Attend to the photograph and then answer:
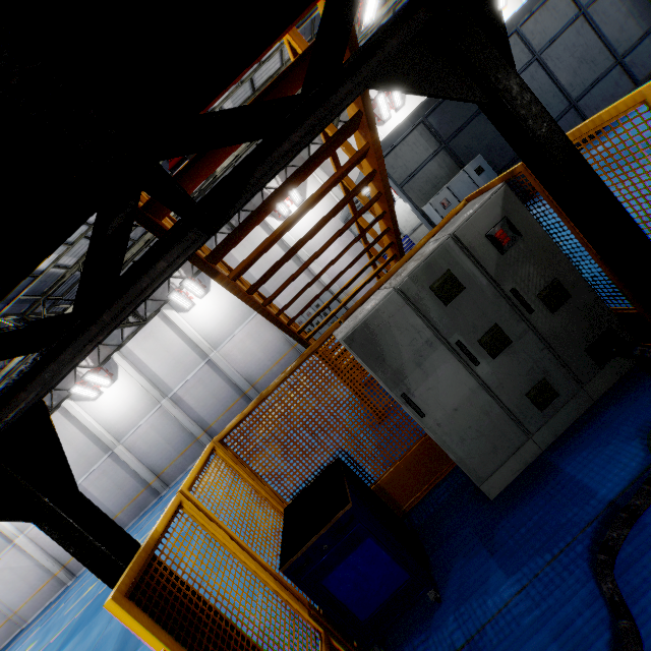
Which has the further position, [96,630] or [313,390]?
[96,630]

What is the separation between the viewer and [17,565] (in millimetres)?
19672

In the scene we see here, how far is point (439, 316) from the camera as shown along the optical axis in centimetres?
299

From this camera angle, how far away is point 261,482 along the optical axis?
3748 mm

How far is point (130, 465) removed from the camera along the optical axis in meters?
19.5

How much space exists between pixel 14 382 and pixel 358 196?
423 centimetres

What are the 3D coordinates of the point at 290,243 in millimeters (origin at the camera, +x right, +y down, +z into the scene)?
(-2074, -4839, 19234)

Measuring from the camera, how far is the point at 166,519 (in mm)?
2381

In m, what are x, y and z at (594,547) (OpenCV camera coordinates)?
(1.91, 1.58, 2.31)

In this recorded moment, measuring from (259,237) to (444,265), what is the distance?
17.7 metres

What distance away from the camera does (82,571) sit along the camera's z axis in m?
20.0

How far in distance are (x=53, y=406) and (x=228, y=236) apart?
22838 mm

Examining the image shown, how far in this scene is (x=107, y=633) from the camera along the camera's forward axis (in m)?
8.34

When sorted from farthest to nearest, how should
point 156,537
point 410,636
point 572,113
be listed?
1. point 572,113
2. point 410,636
3. point 156,537

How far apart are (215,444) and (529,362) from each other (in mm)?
3376

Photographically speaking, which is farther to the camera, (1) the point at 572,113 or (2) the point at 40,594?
(2) the point at 40,594

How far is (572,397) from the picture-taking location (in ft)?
10.3

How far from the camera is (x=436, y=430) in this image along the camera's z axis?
3064 millimetres

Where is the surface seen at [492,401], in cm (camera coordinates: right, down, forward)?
(159, 72, 308)

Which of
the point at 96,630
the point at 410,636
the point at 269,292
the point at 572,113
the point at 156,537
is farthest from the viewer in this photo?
the point at 269,292

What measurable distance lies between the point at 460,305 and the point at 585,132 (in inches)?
57.4

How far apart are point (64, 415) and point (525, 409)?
24096mm

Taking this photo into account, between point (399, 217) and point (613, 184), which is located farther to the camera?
point (399, 217)
